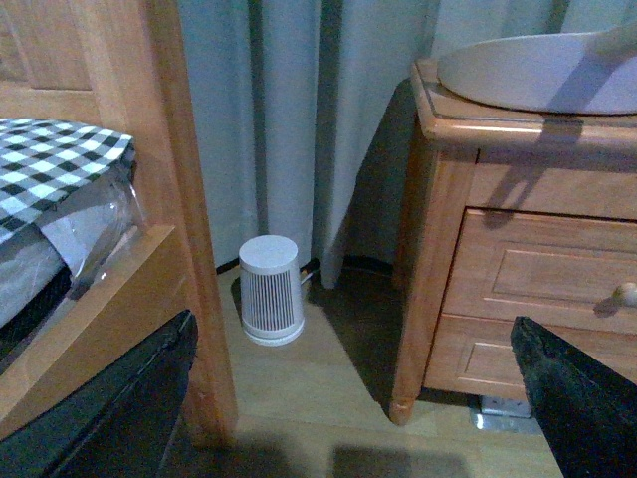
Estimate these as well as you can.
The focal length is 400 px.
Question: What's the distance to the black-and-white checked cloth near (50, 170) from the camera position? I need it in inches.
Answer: It's about 10.7 in away.

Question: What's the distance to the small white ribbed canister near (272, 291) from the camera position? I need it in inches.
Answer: It's about 30.3 in away.

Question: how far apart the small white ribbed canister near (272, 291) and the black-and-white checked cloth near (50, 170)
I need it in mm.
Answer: Straight line: 524 mm.

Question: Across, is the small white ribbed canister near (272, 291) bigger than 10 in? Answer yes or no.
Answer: No

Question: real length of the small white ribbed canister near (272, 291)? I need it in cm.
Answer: Around 22.9 cm, longest side.

